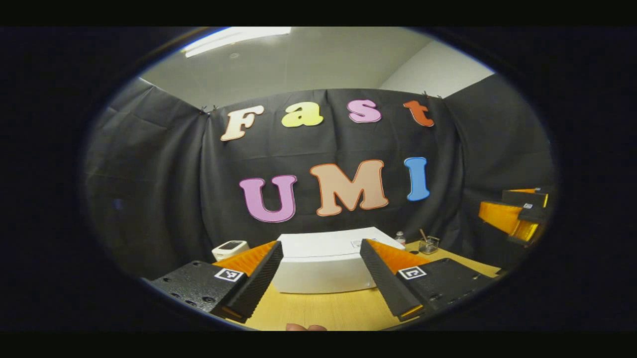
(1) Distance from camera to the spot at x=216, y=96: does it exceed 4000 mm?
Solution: Nope.
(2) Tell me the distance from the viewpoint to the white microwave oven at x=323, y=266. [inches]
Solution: 15.4 in.
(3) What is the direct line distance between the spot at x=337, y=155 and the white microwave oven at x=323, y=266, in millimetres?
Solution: 551 mm.
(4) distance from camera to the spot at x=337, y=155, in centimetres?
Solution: 74.8 cm.
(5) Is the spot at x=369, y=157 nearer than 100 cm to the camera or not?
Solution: Yep.
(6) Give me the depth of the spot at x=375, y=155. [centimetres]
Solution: 74.6 cm.
